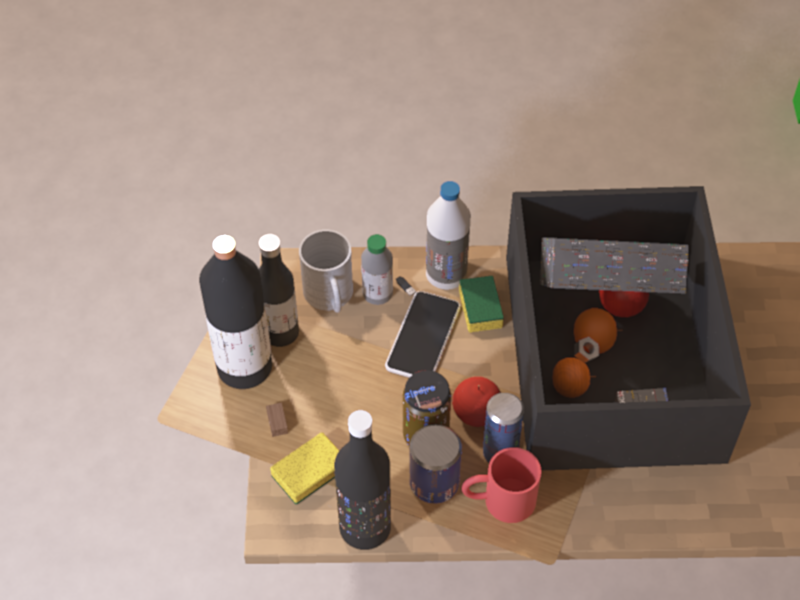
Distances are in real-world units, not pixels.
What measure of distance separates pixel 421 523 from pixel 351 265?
43.6cm

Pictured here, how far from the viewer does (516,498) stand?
1.99 meters

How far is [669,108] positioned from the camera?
350.1 cm

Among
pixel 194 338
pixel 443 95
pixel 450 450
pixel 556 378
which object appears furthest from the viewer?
pixel 443 95

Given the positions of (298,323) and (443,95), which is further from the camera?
(443,95)

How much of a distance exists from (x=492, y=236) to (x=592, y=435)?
1.29 m

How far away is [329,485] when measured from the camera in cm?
208.6

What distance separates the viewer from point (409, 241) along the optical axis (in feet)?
10.69

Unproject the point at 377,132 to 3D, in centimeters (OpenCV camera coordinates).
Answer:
(-5.5, -41.2, 345.6)

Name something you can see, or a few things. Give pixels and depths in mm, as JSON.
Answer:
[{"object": "phone", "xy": [423, 334], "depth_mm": 2232}, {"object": "mug", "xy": [326, 282], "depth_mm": 2209}]

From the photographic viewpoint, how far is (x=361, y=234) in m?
3.27

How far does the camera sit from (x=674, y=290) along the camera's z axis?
6.999ft

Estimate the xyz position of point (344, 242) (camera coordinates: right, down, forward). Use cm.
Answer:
(-8.8, -9.1, 223.1)

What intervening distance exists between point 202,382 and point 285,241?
1.10 m

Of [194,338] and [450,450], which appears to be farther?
[194,338]

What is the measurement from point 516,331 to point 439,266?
0.16 meters

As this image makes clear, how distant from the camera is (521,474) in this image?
2069mm

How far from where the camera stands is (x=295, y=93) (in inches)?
139.07
